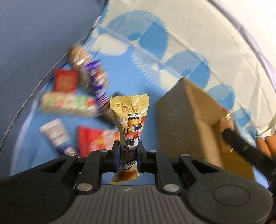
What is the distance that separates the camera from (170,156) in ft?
0.995

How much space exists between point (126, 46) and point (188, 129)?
44.0 centimetres

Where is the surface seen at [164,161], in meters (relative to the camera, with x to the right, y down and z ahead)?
(0.017, 0.031, 0.089)

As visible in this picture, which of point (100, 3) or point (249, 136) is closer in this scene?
point (100, 3)

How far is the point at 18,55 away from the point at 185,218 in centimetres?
21.1

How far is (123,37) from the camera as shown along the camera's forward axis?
1.806ft

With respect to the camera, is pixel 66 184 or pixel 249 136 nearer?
pixel 66 184

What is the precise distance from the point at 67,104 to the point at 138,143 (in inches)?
7.00

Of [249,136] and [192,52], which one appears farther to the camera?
[249,136]

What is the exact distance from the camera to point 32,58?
0.159 metres

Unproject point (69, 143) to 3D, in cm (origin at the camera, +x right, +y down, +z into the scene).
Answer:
(-11.9, 5.6, 23.2)

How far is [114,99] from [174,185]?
0.358 feet

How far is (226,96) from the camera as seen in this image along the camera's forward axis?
771mm

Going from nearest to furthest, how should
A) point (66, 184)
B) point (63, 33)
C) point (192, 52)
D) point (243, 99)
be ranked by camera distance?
1. point (66, 184)
2. point (63, 33)
3. point (192, 52)
4. point (243, 99)

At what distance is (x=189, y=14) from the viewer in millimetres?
508

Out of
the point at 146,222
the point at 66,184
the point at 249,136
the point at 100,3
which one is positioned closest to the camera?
the point at 146,222

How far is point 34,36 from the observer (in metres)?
0.149

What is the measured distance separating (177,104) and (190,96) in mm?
41

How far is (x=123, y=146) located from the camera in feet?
0.455

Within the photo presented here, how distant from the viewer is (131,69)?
519 millimetres

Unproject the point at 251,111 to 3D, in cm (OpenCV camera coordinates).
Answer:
(84.4, 0.2, 85.6)

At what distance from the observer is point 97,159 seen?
0.288 feet

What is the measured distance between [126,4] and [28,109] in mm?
510
